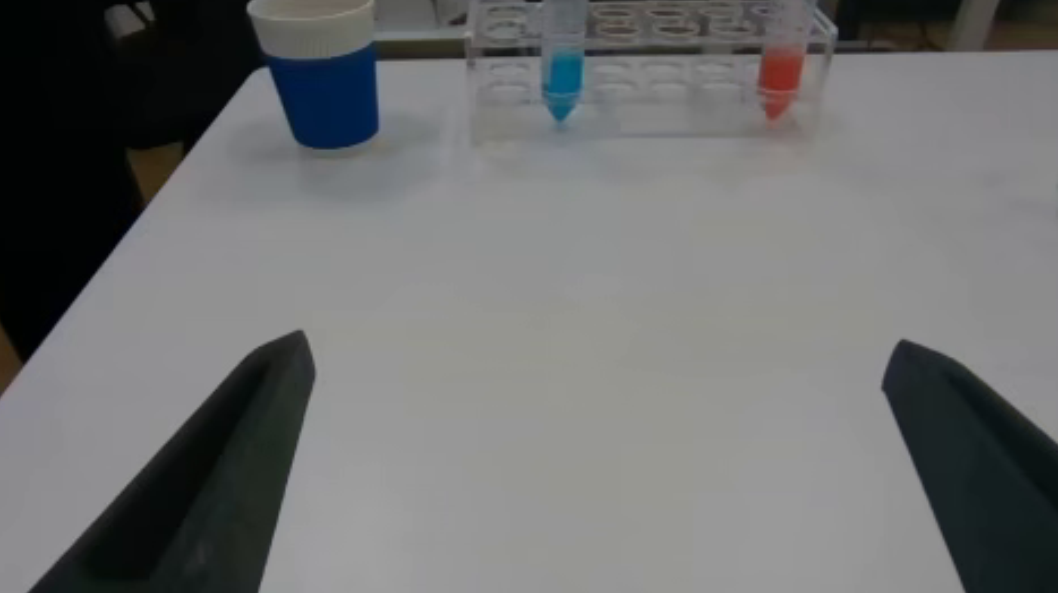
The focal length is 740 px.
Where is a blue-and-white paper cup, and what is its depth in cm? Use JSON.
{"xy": [318, 98], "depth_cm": 46.3}
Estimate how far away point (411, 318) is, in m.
0.365
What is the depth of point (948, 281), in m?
0.383
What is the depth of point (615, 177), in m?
0.468
